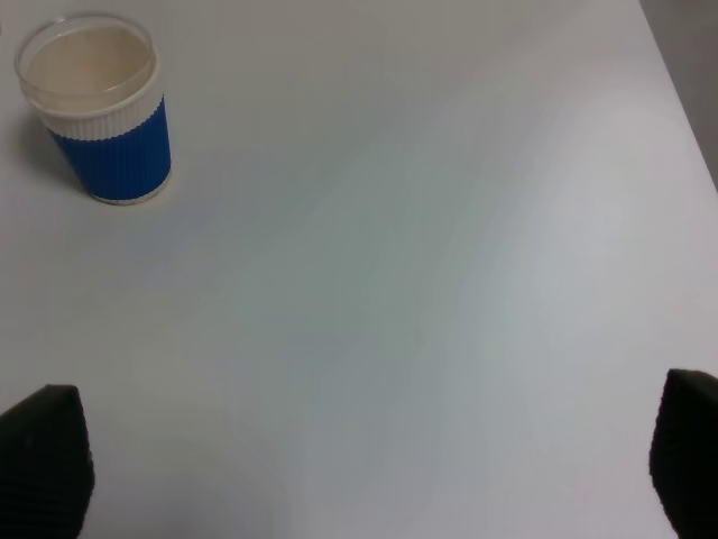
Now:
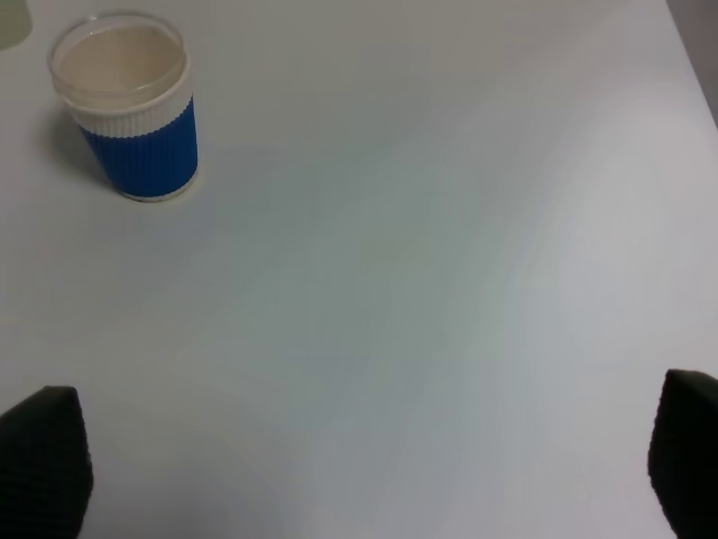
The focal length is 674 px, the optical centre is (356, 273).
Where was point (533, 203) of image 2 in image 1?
[509, 199]
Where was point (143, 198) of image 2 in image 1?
[115, 201]
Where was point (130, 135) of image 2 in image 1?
[101, 137]
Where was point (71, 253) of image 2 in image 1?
[43, 258]
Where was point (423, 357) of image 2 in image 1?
[402, 355]
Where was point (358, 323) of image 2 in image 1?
[336, 323]
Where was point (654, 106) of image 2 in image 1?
[627, 100]
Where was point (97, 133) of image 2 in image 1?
[66, 136]
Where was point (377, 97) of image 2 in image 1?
[352, 95]
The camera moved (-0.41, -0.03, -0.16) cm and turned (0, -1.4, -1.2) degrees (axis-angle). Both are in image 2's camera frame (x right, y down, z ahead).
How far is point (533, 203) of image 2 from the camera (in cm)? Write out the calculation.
Match in image 1: (509, 199)
Lens distortion: small
Corrected for the turn = (509, 199) rotated by (0, 1.4, 1.2) degrees = (528, 202)
Disparity in x = 528 - 533 = -5 px, too small to triangulate
Estimated depth ≈ 45.1 cm
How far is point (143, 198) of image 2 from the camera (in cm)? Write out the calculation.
Match in image 1: (115, 201)
Lens distortion: small
Corrected for the turn = (115, 201) rotated by (0, 1.4, 1.2) degrees = (135, 197)
Disparity in x = 135 - 143 = -8 px, too small to triangulate
Estimated depth ≈ 43.3 cm
